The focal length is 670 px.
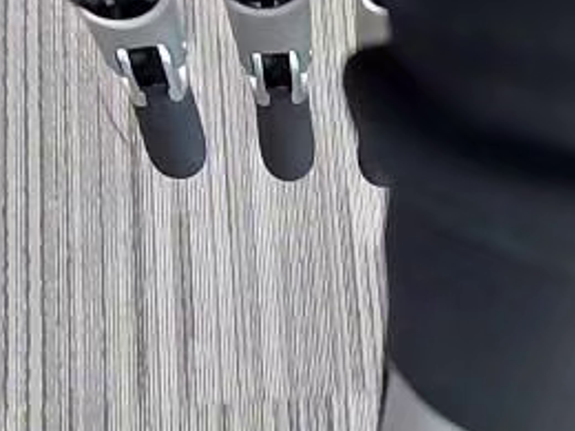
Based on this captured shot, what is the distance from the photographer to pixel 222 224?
652 mm

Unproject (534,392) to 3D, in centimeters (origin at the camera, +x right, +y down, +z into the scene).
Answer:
(2.1, 1.5, 5.5)

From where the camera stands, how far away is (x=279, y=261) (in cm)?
66.1

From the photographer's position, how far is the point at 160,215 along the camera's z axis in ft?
2.079

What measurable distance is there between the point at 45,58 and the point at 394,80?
0.637m

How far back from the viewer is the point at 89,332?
585 mm

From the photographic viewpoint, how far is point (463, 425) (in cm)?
6.0

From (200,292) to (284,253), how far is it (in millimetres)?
93

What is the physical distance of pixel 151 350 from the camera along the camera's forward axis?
0.597 m

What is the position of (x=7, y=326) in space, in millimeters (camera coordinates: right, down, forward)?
(-222, 91, 566)

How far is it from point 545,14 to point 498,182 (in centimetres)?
1.1

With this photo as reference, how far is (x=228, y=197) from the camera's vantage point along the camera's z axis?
2.171ft

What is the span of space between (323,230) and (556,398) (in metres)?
0.634

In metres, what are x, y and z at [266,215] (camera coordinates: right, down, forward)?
(-0.019, 0.001, 0.671)

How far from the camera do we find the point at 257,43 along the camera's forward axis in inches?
5.29

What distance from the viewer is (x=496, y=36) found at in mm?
46
